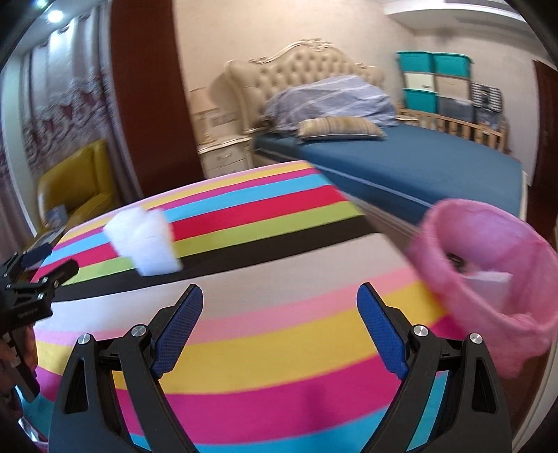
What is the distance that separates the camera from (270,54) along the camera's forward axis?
5.226ft

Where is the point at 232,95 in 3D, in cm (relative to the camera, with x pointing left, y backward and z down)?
(44.6, -165.7, -123.9)

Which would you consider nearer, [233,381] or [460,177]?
[233,381]

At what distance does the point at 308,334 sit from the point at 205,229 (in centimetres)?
22.1

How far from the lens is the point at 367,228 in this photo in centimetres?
25.5

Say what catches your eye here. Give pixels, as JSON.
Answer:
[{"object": "pink trash bag", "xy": [488, 279]}]

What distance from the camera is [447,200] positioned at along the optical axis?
0.231 meters

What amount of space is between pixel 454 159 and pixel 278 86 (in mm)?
1613

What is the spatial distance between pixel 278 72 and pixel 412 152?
1478mm

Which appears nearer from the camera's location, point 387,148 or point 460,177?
point 460,177

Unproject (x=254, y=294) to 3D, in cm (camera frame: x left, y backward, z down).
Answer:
(2.5, -19.6, 6.0)

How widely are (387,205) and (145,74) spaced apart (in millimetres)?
1047

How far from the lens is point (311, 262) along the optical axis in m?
0.221

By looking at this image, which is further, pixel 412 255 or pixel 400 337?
pixel 412 255

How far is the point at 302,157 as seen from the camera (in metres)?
1.241

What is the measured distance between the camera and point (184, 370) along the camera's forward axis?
0.133 meters

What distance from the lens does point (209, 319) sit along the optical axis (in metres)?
0.177

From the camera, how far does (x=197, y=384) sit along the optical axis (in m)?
0.124
